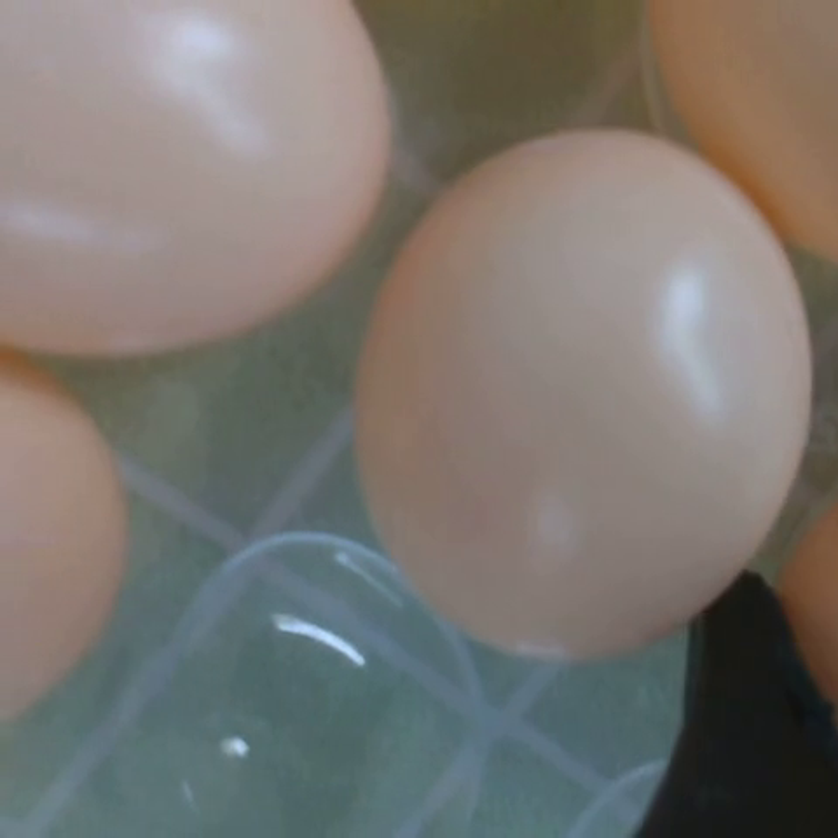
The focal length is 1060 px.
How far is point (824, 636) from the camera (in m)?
0.111
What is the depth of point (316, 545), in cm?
14.2
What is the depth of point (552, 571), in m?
0.100
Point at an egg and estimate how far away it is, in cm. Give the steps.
Position in the image: (583, 388)
Endpoints: (583, 131), (583, 657)
Span in pixels = 657 - 131 = 526 px
Physical span ~ 5.2 cm
Distance = focal length * physical span / span in pixels = 1060 * 5.2 / 526 = 10.5 cm
